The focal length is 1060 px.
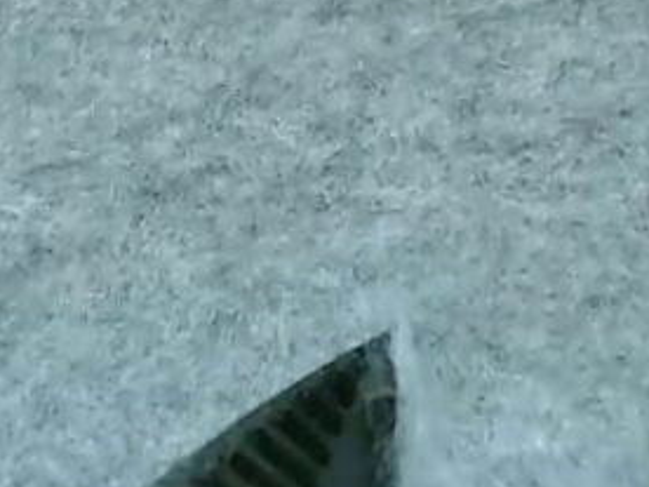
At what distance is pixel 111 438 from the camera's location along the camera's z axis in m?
0.177

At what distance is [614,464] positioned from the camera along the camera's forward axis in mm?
156

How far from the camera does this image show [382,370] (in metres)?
0.127

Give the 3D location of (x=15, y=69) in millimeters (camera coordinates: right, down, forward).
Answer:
(-58, -33, 207)

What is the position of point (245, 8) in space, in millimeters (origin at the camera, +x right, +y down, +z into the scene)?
(-15, -44, 199)

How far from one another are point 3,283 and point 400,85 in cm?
7.7

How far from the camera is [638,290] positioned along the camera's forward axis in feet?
0.537

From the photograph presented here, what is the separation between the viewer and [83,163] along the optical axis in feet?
0.642

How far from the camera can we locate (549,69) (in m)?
0.180

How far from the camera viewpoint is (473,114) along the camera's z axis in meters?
0.180

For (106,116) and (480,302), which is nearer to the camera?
(480,302)

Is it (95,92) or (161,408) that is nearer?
(161,408)

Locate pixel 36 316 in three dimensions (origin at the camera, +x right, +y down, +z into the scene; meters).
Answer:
(-0.049, 0.012, 0.188)

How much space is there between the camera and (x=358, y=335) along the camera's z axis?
6.78 inches

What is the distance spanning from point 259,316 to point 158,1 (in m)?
0.067

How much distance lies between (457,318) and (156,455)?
0.173 feet

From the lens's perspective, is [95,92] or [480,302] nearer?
[480,302]

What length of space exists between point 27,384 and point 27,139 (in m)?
0.046

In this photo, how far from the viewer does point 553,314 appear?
166 millimetres

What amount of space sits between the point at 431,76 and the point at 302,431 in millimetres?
88
